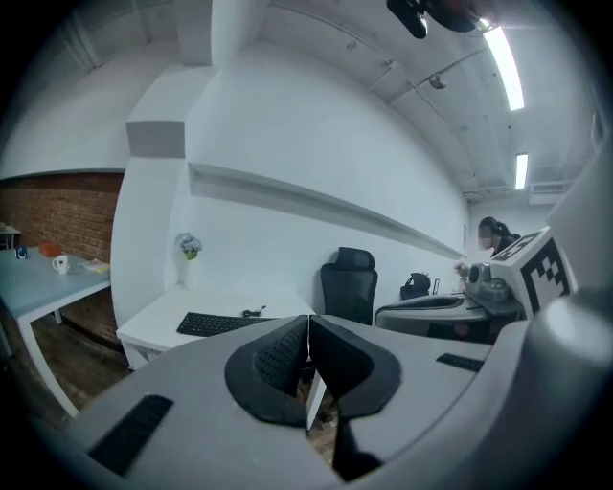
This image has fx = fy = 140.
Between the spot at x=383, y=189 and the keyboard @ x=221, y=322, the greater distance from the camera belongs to the spot at x=383, y=189.
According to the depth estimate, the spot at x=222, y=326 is 448 mm from the camera.
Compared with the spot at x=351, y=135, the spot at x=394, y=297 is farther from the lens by 424 mm.
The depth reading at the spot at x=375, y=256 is 1363 mm.
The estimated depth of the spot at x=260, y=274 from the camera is 939 mm.
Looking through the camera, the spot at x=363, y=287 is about 1106 mm away.
